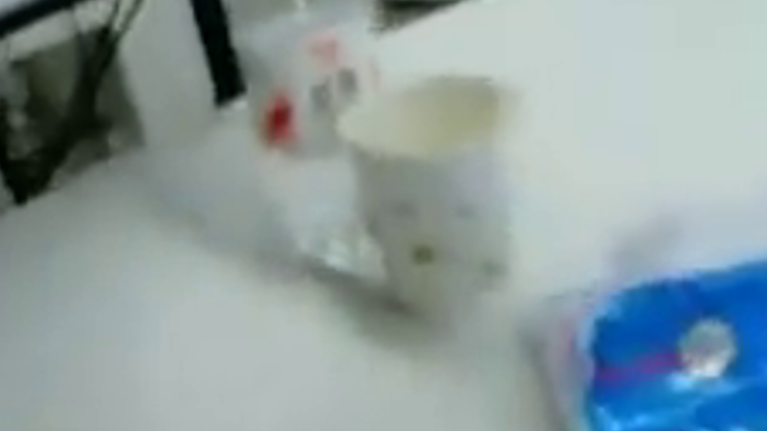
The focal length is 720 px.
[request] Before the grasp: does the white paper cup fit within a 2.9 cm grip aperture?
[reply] No.
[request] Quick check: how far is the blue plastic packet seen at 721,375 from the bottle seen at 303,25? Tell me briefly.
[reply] approx 20.2 cm
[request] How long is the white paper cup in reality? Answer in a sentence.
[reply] It's 9.7 cm long.
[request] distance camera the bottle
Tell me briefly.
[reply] Around 27.8 cm.
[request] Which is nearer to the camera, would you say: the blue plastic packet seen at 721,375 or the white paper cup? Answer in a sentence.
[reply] The closer one is the blue plastic packet.
